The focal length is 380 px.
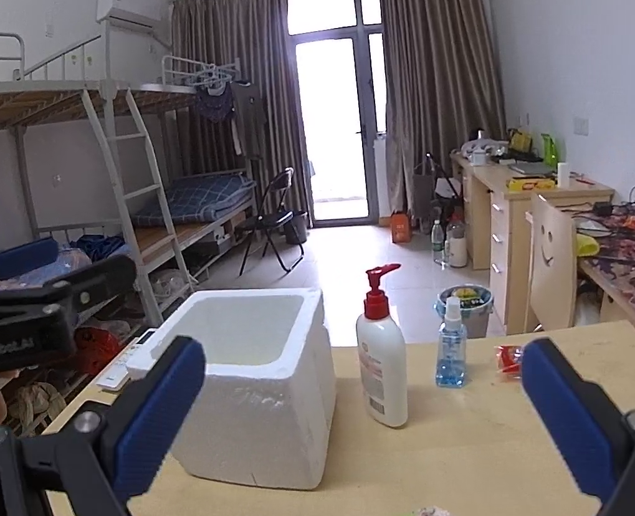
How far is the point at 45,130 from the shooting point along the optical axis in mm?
2205

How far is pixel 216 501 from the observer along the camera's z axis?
1.134 feet

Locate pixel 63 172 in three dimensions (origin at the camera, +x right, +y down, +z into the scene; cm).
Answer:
(-200.0, -60.4, 243.5)

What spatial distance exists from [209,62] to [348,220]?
89.38 inches

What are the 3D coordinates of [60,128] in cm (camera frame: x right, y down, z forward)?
(-204.1, -93.8, 235.1)

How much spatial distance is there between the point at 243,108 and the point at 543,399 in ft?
11.798

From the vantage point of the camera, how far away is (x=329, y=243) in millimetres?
3490

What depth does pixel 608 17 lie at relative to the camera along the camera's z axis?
106.3 centimetres

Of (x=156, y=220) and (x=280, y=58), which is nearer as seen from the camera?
(x=156, y=220)

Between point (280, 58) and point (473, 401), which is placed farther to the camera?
point (280, 58)

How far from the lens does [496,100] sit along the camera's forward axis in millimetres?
3072

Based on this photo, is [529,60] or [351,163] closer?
[529,60]

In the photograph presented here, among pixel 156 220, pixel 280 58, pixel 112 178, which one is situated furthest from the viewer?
pixel 280 58

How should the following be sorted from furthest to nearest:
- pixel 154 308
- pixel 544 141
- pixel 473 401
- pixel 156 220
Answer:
pixel 156 220 > pixel 544 141 > pixel 154 308 > pixel 473 401

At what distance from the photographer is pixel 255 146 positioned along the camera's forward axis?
140.14 inches

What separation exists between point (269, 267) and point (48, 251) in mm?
2885

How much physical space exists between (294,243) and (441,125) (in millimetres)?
1761

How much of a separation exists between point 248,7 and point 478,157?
2.760 meters

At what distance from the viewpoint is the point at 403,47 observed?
10.252 feet

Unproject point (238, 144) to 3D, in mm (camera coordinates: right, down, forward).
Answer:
(-739, -1017, 3339)

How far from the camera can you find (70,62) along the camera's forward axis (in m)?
2.289

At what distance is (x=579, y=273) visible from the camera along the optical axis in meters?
0.805

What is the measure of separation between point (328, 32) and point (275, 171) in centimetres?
154.2
